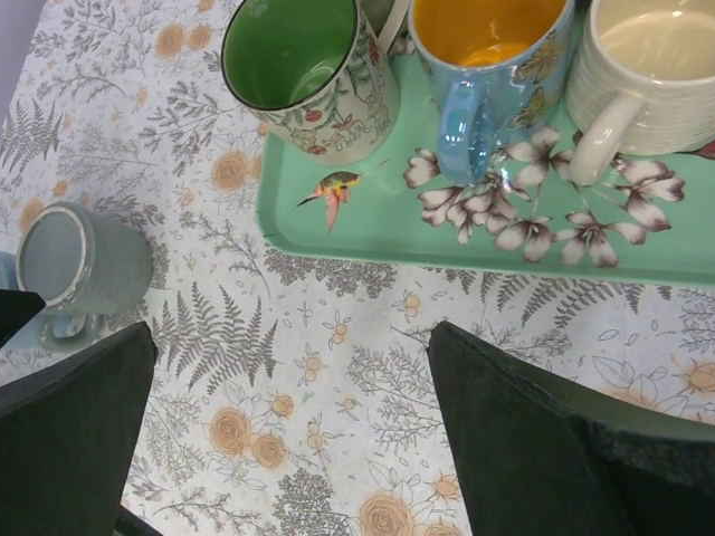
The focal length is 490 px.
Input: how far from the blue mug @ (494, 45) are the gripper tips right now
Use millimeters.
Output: It's 304 millimeters.
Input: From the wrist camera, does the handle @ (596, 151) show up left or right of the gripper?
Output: Right, no doubt.
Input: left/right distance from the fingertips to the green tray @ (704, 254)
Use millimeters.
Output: Close to 254 millimeters right.
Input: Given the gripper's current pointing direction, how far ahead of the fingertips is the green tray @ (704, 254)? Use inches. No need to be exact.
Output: It's 5 inches.
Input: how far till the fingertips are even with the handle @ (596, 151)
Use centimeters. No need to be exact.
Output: Estimated 14 centimeters.
